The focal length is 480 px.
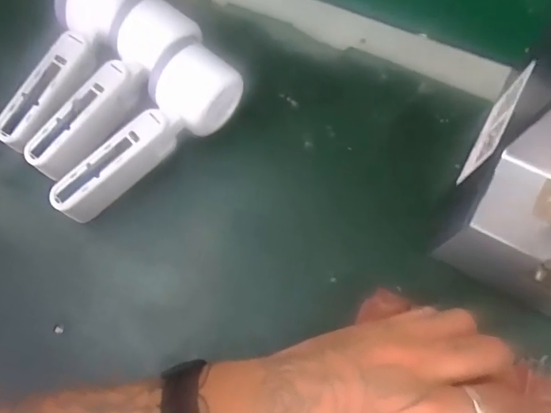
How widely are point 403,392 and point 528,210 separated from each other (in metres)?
0.135

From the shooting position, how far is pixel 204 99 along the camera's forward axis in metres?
0.355

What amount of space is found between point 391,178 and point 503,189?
0.333 ft

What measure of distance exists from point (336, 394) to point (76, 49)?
1.016ft

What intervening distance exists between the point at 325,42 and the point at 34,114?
24.4 cm

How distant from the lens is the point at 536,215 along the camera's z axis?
292mm

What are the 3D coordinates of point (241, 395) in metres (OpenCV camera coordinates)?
(-0.019, 0.105, 0.262)

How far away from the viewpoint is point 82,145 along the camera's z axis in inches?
13.91

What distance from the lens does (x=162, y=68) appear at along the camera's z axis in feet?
1.160

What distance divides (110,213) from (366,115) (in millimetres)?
218

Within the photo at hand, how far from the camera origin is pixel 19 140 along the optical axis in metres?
0.348

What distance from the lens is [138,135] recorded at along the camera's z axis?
1.126ft

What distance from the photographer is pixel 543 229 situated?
29.1 centimetres

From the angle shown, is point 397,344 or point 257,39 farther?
point 257,39

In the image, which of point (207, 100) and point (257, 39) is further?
point (257, 39)

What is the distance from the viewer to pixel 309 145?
39.2 cm

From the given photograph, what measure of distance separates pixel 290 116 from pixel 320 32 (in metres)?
0.086

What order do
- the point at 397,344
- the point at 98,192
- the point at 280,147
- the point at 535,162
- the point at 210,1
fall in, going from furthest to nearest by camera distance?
the point at 210,1 → the point at 280,147 → the point at 98,192 → the point at 535,162 → the point at 397,344

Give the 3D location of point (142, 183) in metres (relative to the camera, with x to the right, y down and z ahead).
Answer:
(-0.104, -0.018, 0.363)

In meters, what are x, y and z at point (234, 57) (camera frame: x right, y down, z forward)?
(-0.035, -0.124, 0.400)

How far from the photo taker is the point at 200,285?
351 mm

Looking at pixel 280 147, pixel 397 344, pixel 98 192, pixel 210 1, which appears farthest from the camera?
pixel 210 1

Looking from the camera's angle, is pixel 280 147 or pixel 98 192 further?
pixel 280 147
